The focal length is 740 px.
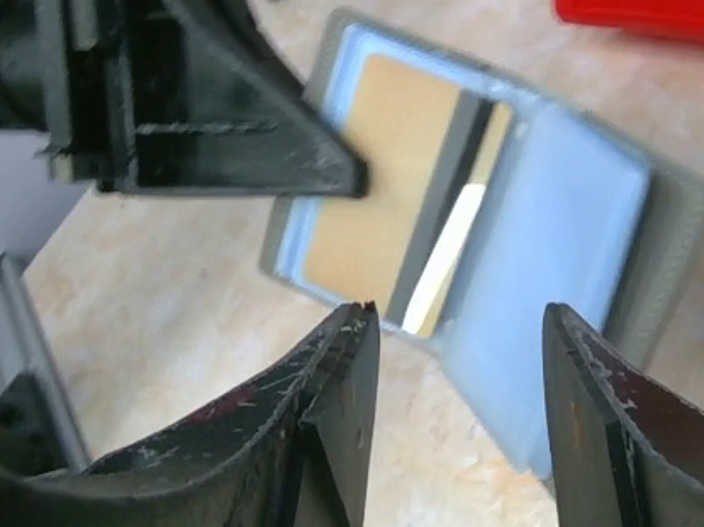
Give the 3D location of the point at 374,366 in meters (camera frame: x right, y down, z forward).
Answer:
(0.005, 0.019, 0.139)

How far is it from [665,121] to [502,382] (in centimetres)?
17.3

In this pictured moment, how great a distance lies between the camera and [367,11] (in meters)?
0.54

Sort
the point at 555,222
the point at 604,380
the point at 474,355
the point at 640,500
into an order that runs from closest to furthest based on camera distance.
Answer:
the point at 640,500, the point at 604,380, the point at 555,222, the point at 474,355

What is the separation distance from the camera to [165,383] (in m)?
0.49

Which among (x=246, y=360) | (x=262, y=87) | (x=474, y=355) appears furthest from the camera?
(x=246, y=360)

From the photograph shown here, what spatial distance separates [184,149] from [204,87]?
0.02m

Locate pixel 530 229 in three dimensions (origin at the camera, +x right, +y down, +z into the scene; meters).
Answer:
(0.052, -0.010, 0.209)

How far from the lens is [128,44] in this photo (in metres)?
0.26

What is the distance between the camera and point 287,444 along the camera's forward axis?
85 millimetres

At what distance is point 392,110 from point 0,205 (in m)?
0.62

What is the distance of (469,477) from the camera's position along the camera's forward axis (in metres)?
0.31

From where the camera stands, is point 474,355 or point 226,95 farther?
point 226,95

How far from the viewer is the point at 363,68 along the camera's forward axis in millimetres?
242

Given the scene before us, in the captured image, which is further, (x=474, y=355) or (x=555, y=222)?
(x=474, y=355)

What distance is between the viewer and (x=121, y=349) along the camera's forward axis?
0.55 m

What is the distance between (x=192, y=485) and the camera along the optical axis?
6.3cm

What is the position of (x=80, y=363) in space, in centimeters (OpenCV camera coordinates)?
(-19.4, 7.2, 57.9)

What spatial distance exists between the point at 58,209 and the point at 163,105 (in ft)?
1.83

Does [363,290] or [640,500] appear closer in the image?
[640,500]

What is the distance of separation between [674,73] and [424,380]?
18.7 centimetres

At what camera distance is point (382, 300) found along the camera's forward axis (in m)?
0.26
